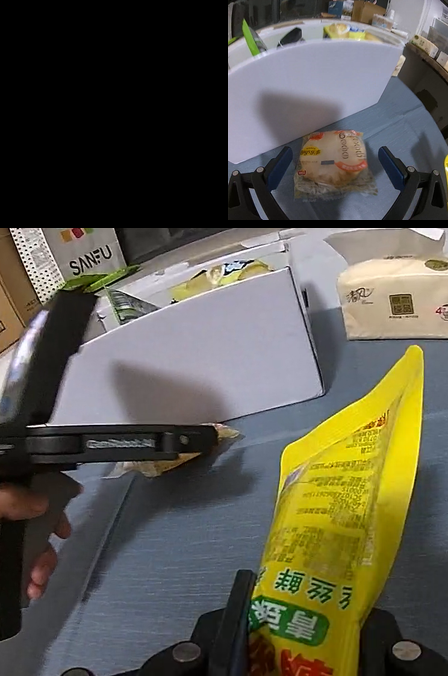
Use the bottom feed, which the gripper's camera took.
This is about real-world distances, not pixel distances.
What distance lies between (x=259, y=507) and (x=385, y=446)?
0.152 metres

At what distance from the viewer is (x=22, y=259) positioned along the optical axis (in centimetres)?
78.0

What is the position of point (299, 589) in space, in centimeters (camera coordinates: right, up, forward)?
(1.9, -3.5, 8.9)

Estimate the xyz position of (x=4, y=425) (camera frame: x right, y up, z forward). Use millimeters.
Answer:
(-115, 16, 168)

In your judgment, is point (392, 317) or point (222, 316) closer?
point (222, 316)

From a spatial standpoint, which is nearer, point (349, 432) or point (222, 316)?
point (349, 432)

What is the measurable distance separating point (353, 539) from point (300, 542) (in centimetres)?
1.5

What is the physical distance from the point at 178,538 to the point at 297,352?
17.4cm

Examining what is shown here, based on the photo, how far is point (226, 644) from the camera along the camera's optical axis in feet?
0.255

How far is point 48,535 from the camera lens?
21.3 centimetres

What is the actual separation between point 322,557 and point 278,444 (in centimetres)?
20.1

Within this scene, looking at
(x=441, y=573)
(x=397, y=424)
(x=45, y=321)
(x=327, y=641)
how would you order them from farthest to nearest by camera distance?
1. (x=45, y=321)
2. (x=441, y=573)
3. (x=397, y=424)
4. (x=327, y=641)

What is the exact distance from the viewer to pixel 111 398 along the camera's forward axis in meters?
0.343

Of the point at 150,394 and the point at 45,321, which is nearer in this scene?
the point at 45,321

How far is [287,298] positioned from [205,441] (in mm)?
126

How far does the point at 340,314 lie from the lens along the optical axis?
1.507 ft

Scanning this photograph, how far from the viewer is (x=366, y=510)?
0.093m

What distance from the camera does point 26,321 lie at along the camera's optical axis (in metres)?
0.814

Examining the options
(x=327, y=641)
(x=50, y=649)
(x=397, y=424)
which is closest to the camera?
(x=327, y=641)

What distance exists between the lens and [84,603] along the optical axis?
0.243 meters

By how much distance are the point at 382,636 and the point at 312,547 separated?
0.031 meters

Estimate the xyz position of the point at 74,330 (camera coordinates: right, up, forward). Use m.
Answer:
(-0.089, 0.071, 0.198)

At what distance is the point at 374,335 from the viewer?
361 mm
